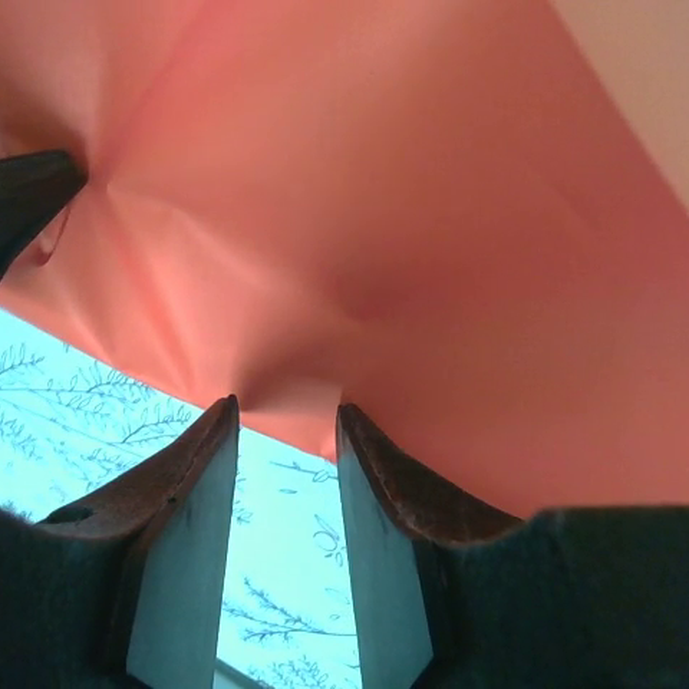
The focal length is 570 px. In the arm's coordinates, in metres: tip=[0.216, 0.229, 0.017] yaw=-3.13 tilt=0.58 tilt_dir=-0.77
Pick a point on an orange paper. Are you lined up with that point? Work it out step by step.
Orange paper: at (396, 208)
Where the gripper would land: (289, 411)
Gap right in the image ≈ 0.025 m
Gap up in the image ≈ 0.057 m
Image right, in the arm's axes = (cos(yaw), sin(yaw)) = (cos(-3.13), sin(-3.13)) = (-1.000, -0.012)
Image up, in the arm's axes = (-sin(yaw), cos(yaw)) = (0.012, -1.000)
Move = gap right × image right + gap up × image up = 0.025 × (-1.000, -0.012) + 0.057 × (0.012, -1.000) = (-0.024, -0.057) m
Goal = tip + move = (0.216, 0.229) + (-0.024, -0.057) = (0.192, 0.172) m
Length of the move = √((-0.024)² + (-0.057)²) = 0.062 m
Lined up (within 0.02 m)? 0.062 ≥ 0.02, so no
